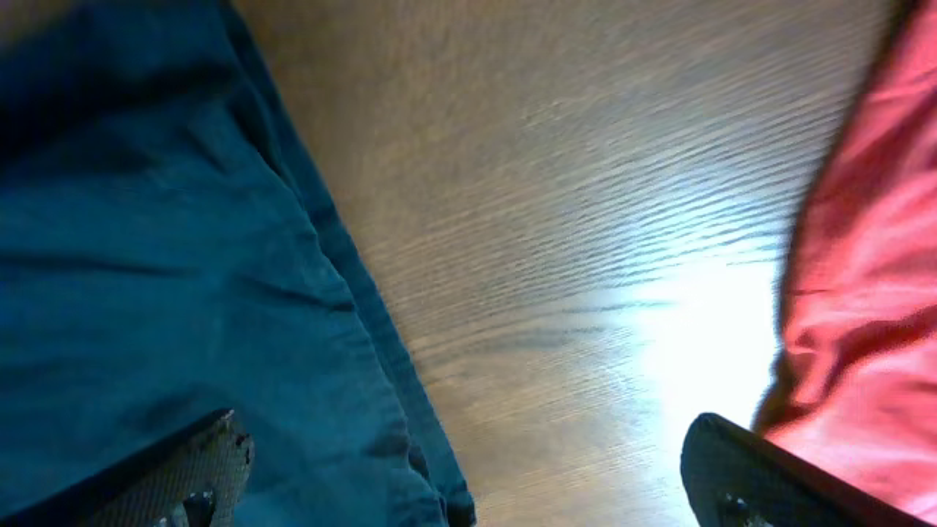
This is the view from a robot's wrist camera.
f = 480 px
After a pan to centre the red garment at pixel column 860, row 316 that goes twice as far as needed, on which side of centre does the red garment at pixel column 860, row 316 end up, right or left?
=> left
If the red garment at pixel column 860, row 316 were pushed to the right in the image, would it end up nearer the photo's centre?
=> no
